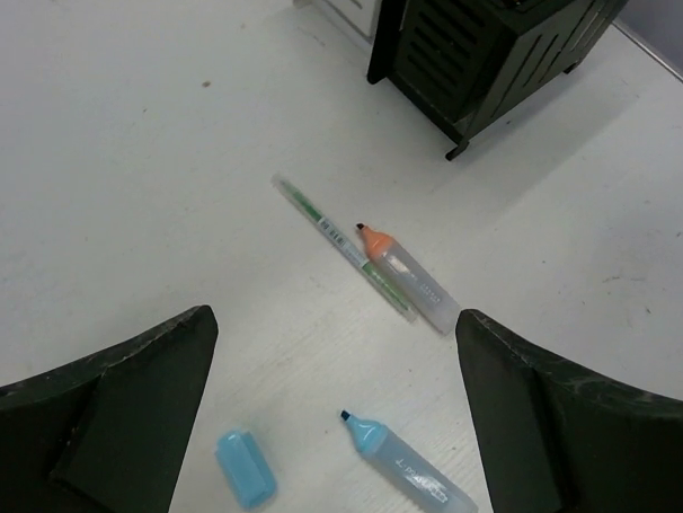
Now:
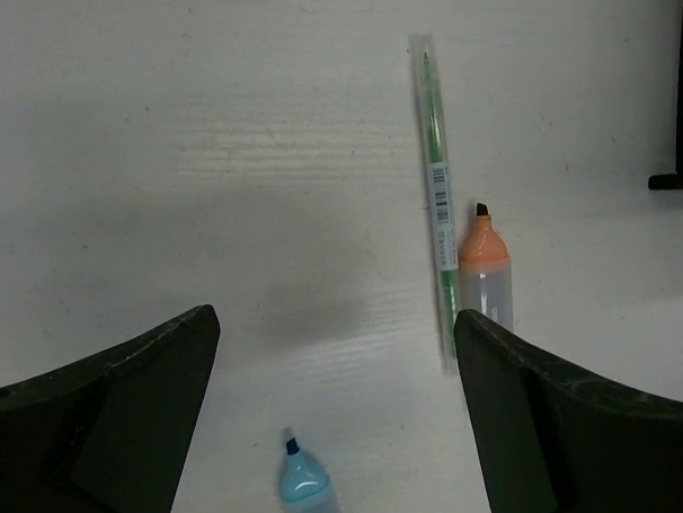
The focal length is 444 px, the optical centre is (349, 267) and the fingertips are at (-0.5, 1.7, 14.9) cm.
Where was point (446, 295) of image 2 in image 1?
[374, 277]
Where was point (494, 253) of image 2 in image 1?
[380, 239]
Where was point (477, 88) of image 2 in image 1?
[317, 177]
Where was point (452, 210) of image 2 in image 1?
[344, 235]
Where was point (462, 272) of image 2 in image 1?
[373, 260]
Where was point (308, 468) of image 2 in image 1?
[363, 423]
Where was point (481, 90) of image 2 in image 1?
[320, 176]
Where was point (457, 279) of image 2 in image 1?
[372, 265]
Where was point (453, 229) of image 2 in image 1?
[351, 243]
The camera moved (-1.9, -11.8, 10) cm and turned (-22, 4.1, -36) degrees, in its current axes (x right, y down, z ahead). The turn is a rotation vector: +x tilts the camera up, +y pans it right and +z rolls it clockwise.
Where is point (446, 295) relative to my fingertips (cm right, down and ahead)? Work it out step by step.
Same point in image 1: (374, 277)
Lens distortion: small
Corrected for the turn = (374, 277) rotated by (22, -4.1, 36) degrees = (388, 115)
Parallax in y = 115 − 295 = -180 px
Pixels from centre = 115 − 267 = -152 px
Depth = (focal length × move down − pixels from centre × move ahead) / parallax = (444 × (-11.8) − (-152) × 10) / (-180) = (-5239.2 − (-1520)) / (-180) = -3719.2 / (-180) = 20.7 cm
Right of the camera = (x − centre x) × depth / focal length = (446 − 349) × 20.7 / 444 = 4.5 cm
Down from the camera = (y − centre y) × depth / focal length = (295 − 267) × 20.7 / 444 = 1.3 cm
From the fingertips = (right, down, depth) − fingertips = (4.5, 1.3, 20.7) − (-0.5, 1.7, 14.9) = (5.0, -0.4, 5.8) cm
Would the fingertips close on that exact spot? no
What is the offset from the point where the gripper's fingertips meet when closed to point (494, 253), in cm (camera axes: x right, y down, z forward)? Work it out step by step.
Same point in image 1: (380, 239)
Lens distortion: small
Corrected for the turn = (380, 239) rotated by (22, -4.1, 36) degrees = (418, 84)
Parallax in y = 84 − 253 = -169 px
Pixels from centre = 84 − 267 = -183 px
Depth = (focal length × move down − pixels from centre × move ahead) / parallax = (444 × (-11.8) − (-183) × 10) / (-169) = (-5239.2 − (-1830)) / (-169) = -3409.2 / (-169) = 20.2 cm
Right of the camera = (x − centre x) × depth / focal length = (494 − 349) × 20.2 / 444 = 6.6 cm
Down from the camera = (y − centre y) × depth / focal length = (253 − 267) × 20.2 / 444 = -0.6 cm
From the fingertips = (right, down, depth) − fingertips = (6.6, -0.6, 20.2) − (-0.5, 1.7, 14.9) = (7.1, -2.3, 5.3) cm
Would the fingertips close on that exact spot? no
